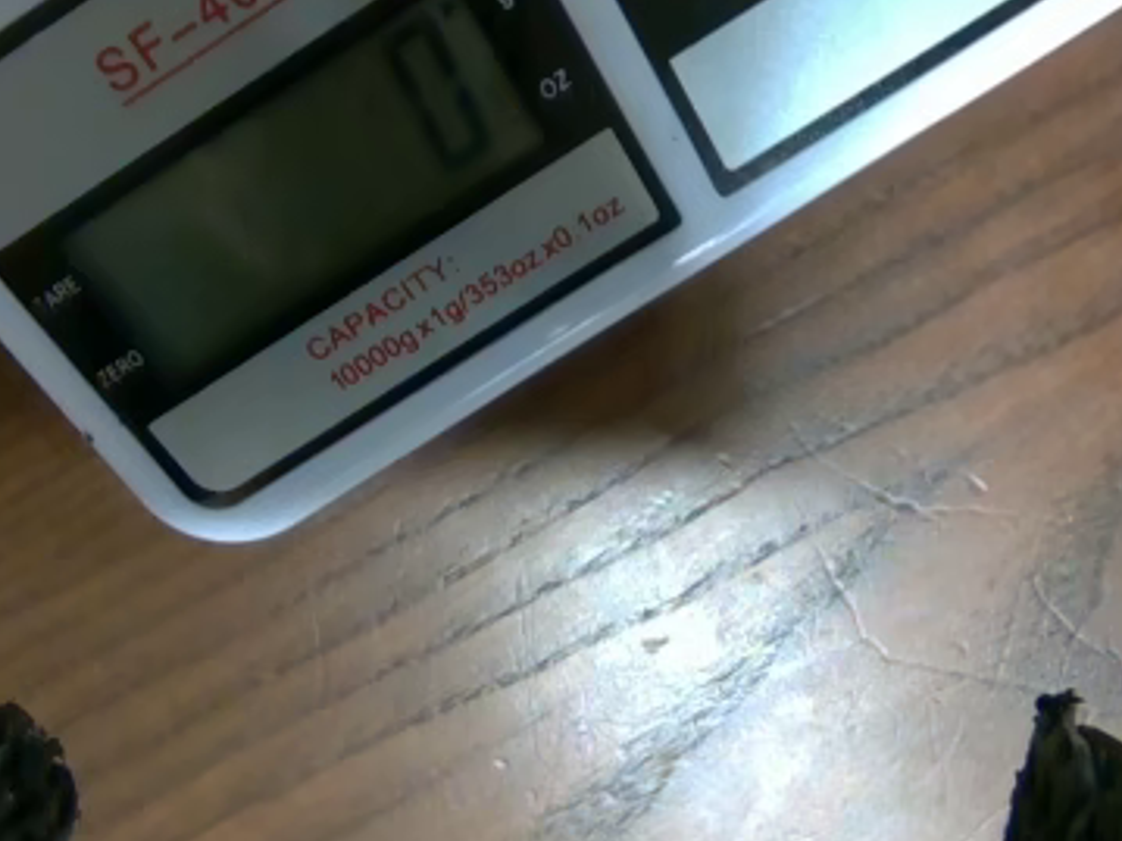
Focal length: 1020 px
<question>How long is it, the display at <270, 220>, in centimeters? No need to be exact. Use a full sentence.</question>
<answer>Measured along its longest side, the display at <270, 220> is about 5 centimetres.</answer>
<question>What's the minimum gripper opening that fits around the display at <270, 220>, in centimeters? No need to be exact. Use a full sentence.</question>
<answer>To grasp the display at <270, 220>, the gripper must open about 2 centimetres.</answer>
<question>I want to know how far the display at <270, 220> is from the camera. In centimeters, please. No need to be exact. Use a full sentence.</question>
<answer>The distance from the camera to the display at <270, 220> is 11 centimetres.</answer>
